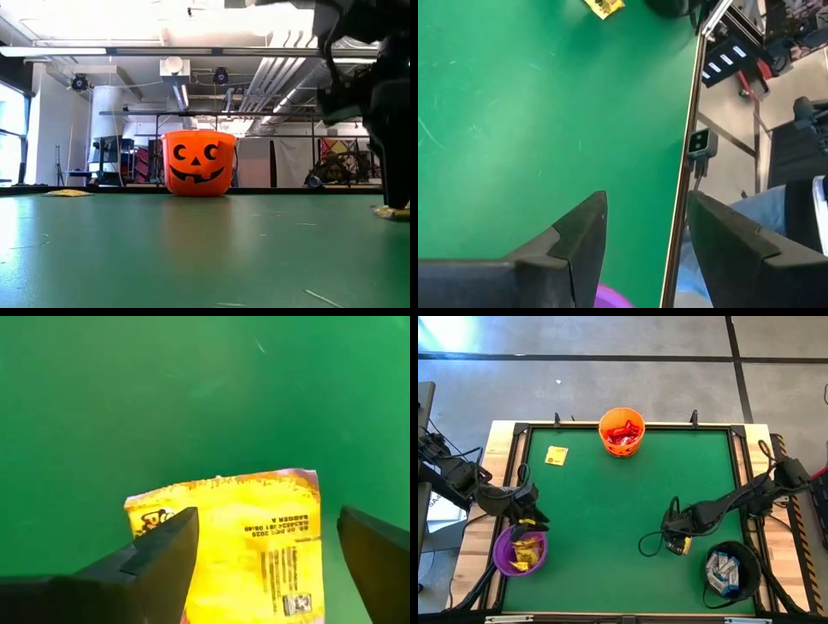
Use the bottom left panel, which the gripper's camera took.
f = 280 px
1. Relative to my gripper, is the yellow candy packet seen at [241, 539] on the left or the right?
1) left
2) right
1
